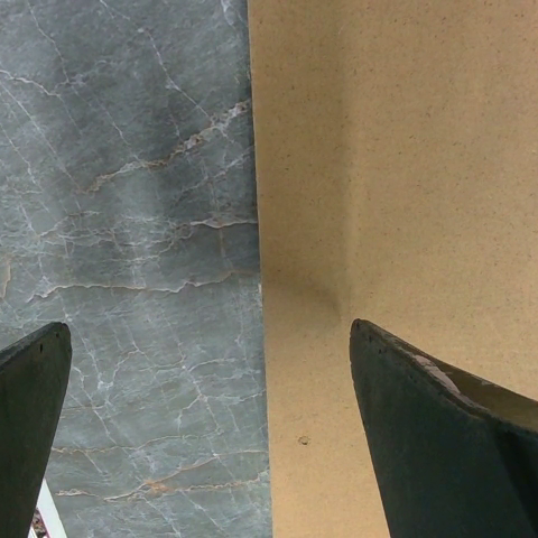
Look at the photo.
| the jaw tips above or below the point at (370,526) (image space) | above |
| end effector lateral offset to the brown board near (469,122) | 7.1 centimetres right |
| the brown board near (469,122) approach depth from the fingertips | 3.2 centimetres |
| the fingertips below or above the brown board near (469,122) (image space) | below |
